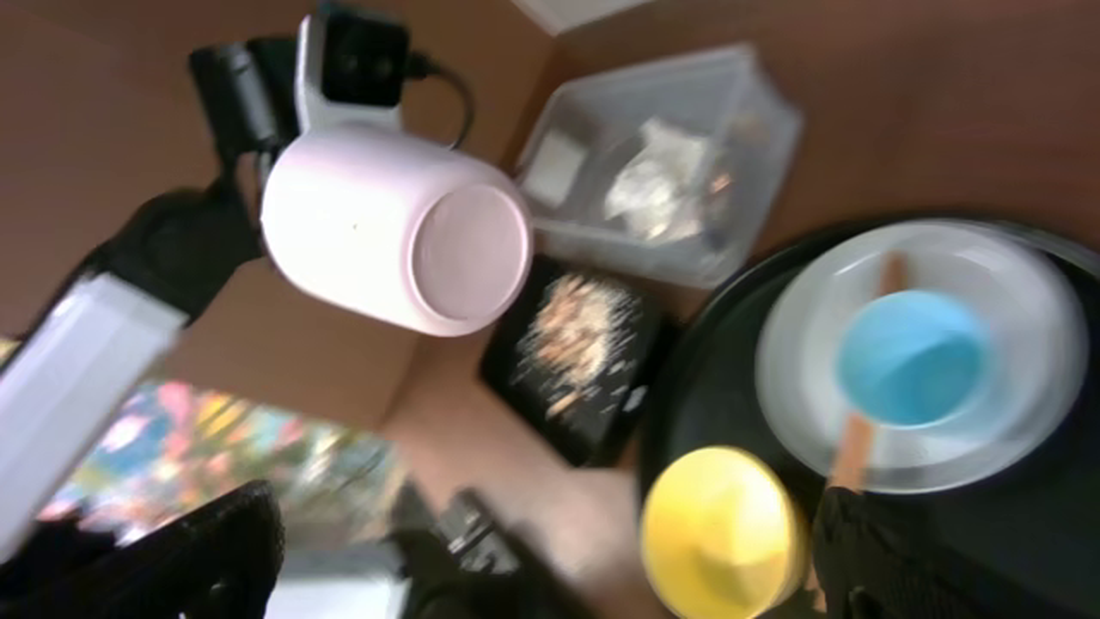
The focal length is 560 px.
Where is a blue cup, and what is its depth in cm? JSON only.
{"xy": [915, 346], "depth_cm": 30.9}
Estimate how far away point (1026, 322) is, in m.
0.333
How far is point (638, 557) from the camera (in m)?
0.493
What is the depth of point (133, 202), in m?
0.768
